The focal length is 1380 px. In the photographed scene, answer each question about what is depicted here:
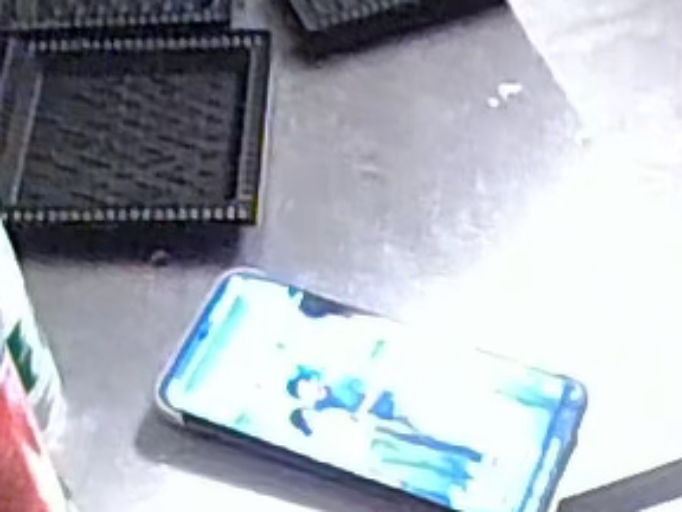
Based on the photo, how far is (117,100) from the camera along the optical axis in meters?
0.693

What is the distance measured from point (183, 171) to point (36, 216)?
72 millimetres

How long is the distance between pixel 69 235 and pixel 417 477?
0.688ft

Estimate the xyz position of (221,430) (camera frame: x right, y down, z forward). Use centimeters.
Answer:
(-5.0, 7.2, 56.8)

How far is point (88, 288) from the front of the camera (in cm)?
63.4

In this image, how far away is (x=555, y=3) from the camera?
7.159 ft

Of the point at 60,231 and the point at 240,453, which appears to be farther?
the point at 60,231

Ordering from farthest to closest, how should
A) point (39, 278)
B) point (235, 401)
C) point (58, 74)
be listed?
1. point (58, 74)
2. point (39, 278)
3. point (235, 401)

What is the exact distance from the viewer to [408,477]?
1.787ft

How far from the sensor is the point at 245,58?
71.8 centimetres

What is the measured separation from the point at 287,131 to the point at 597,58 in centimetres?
148.8

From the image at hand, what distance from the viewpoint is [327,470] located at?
0.551 metres

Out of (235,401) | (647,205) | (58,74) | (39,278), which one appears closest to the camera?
(235,401)

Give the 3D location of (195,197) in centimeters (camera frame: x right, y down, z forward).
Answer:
(-6.8, -2.7, 64.7)

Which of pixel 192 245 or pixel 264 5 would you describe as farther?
pixel 264 5

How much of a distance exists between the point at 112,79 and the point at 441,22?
177 mm

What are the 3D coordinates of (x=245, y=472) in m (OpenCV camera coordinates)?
(-0.040, 0.090, 0.572)

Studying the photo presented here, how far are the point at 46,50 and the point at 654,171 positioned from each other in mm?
1397

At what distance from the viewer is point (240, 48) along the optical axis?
720 millimetres

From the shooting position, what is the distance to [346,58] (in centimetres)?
72.9

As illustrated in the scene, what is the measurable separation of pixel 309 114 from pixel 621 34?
4.968 ft

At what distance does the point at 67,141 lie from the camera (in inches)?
26.62

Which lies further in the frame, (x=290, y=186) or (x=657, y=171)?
(x=657, y=171)
